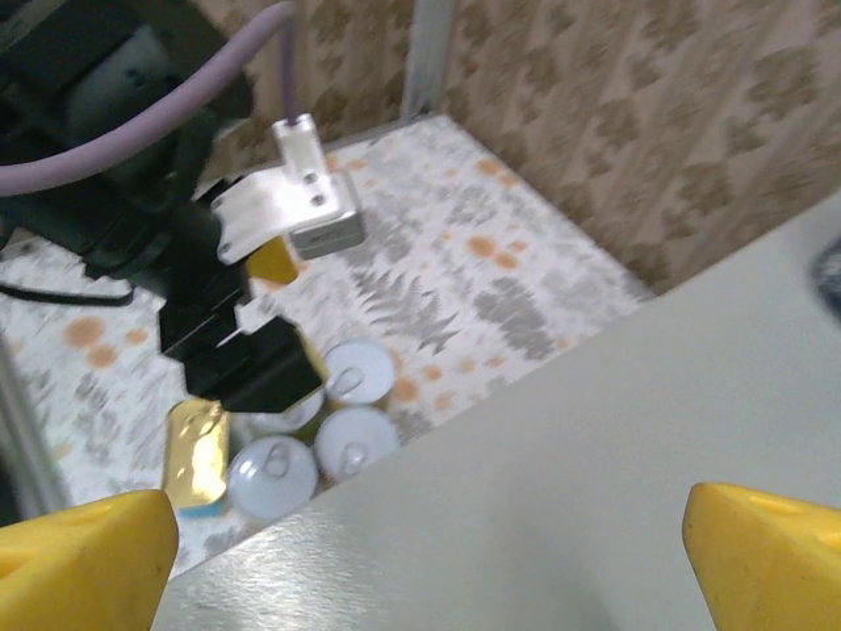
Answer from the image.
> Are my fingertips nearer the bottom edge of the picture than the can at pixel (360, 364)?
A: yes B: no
A
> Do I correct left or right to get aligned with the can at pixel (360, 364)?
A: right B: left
B
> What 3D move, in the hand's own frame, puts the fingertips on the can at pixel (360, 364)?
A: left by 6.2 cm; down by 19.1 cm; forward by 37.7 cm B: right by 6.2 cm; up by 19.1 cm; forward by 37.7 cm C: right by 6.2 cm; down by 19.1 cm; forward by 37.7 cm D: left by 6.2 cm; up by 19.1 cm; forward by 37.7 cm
A
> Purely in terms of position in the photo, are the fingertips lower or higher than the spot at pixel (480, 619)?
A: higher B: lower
A
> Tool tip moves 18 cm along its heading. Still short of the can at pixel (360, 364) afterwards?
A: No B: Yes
B
